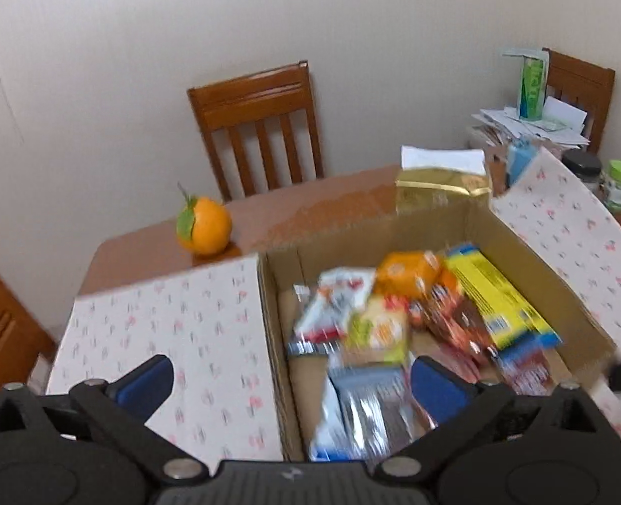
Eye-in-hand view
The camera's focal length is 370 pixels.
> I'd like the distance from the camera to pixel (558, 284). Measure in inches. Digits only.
10.6
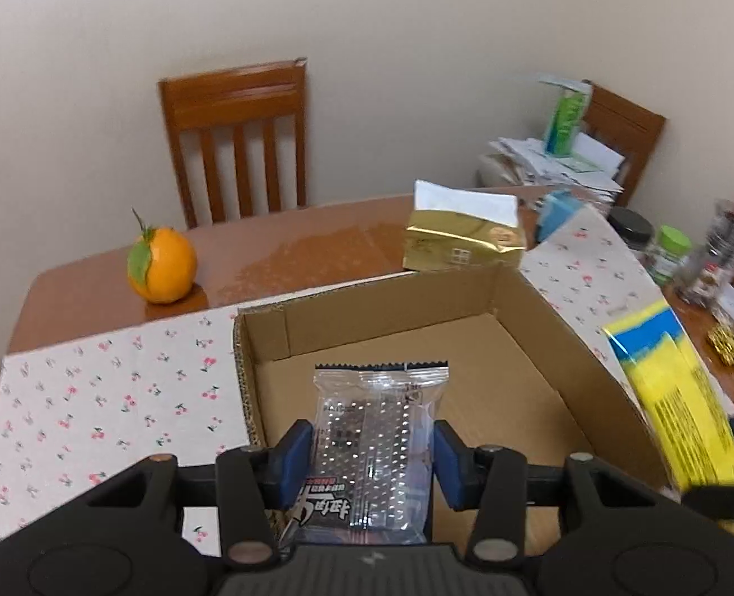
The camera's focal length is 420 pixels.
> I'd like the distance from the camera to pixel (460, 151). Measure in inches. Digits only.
52.8
